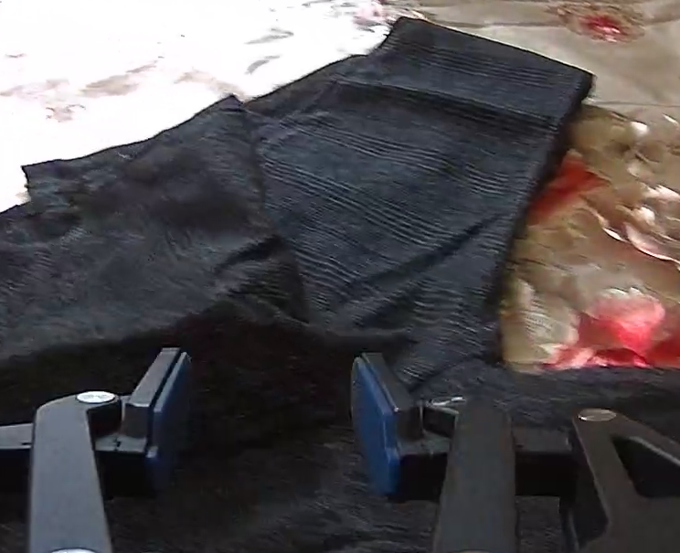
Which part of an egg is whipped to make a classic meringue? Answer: The egg white
Compare pixel <264, 336> with the point at pixel <355, 195>: which one is closer to the camera? Return JSON. Answer: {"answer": "pixel <264, 336>"}
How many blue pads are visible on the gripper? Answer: Two
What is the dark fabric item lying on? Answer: It is lying on a light-coloured cloth with a floral pattern.
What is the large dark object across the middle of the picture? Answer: It is a dark piece of clothing or fabric with wrinkles and fine ridges.
